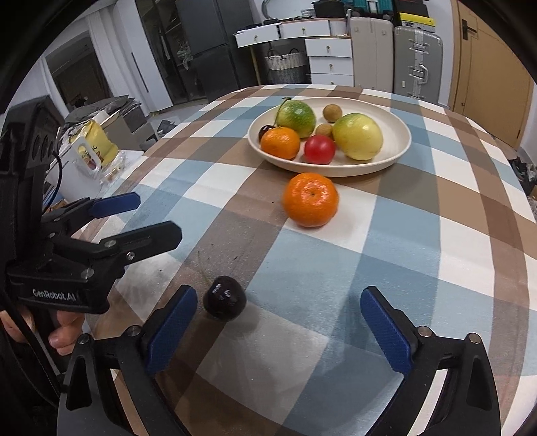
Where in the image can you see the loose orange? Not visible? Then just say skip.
309,199
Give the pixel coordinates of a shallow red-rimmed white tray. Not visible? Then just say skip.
skip
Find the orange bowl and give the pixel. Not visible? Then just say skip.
skip
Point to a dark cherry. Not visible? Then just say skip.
224,297
